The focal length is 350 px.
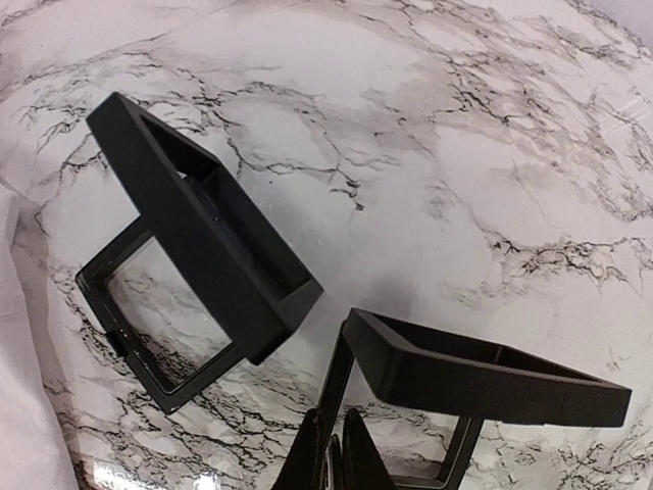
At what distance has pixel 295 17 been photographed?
6.11 inches

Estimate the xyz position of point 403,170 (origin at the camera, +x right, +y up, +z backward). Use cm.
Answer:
(3.3, 3.1, -14.6)

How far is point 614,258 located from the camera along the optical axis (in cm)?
15.0

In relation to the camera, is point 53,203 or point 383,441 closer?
point 383,441

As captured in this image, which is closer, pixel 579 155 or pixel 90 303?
pixel 90 303

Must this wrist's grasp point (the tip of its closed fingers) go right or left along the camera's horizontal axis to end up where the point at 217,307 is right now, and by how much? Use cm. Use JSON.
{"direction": "left", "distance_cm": 2.1}

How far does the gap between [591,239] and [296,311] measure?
6.52 inches

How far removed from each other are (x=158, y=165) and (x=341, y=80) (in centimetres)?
11.3

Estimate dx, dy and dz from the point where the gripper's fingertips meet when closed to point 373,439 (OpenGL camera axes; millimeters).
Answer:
(10, 6, 20)

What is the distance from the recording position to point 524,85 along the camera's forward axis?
16.1 centimetres

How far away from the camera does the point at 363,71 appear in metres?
0.153

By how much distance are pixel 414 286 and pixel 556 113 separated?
0.440 feet

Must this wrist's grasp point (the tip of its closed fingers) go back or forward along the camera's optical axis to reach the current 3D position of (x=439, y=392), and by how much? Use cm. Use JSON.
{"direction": "back", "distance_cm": 3.7}

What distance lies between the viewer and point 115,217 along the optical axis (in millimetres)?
133

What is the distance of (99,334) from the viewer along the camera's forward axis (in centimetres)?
12.5

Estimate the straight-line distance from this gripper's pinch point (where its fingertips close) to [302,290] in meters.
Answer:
0.043

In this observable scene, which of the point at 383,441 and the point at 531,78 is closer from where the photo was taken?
the point at 383,441

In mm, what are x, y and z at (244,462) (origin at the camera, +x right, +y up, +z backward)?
(-35, -91, -122)

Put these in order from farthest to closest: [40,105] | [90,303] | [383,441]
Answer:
[40,105] → [90,303] → [383,441]

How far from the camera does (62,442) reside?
0.106 meters

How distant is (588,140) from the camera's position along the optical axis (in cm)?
16.0

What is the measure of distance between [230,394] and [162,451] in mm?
44

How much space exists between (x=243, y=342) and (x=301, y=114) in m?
0.114

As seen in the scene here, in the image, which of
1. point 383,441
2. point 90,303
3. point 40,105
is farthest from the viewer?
point 40,105

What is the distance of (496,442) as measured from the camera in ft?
0.429

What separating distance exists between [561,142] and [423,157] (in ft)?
0.292

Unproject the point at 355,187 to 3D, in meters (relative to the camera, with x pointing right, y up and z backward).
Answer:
(0.011, 0.023, -0.143)
